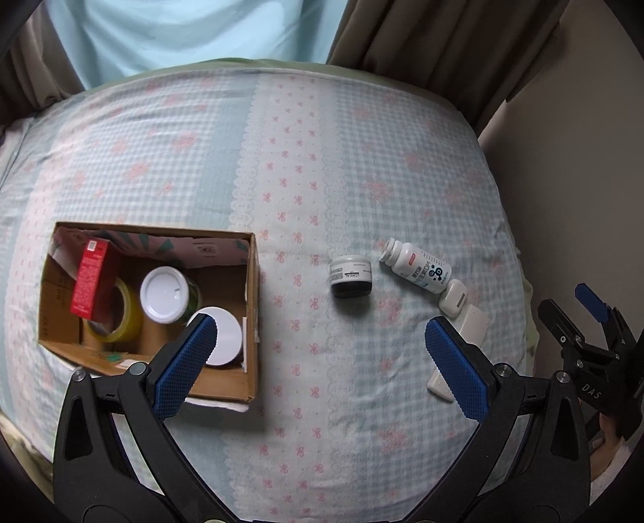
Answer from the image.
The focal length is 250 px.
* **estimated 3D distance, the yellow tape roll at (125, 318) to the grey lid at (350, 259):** 12.2 inches
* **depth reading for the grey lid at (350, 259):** 12.3 inches
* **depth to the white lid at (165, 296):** 9.9 inches
